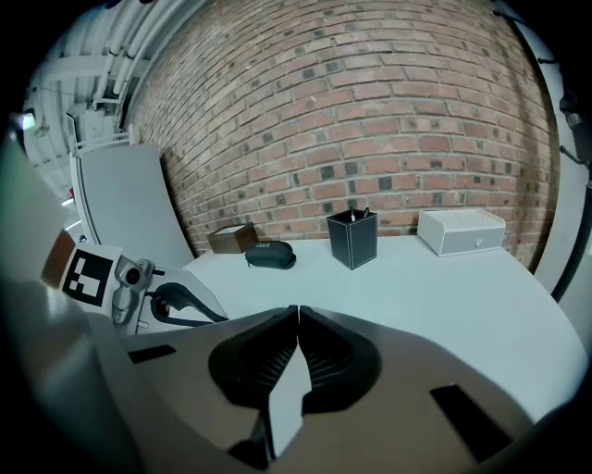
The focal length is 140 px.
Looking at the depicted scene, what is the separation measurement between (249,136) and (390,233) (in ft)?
2.087

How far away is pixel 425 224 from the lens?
0.323 metres

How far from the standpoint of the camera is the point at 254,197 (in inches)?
22.11

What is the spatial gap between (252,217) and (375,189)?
506 mm

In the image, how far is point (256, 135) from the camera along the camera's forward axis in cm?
44.2

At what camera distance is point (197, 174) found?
2.017ft

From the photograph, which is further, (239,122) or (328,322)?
(239,122)

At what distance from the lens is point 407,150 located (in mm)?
314

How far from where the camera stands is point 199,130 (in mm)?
499

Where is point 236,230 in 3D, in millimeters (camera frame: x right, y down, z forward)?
(-252, -29, 529)

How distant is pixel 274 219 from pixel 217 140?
45.1cm

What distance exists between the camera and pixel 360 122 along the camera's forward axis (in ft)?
1.075

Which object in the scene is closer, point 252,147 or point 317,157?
point 317,157

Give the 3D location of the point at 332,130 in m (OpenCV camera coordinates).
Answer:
(0.103, -0.334, 0.365)

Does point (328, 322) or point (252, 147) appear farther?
point (252, 147)

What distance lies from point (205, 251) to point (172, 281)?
91.1cm

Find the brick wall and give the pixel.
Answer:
(369, 111)

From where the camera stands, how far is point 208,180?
605 millimetres
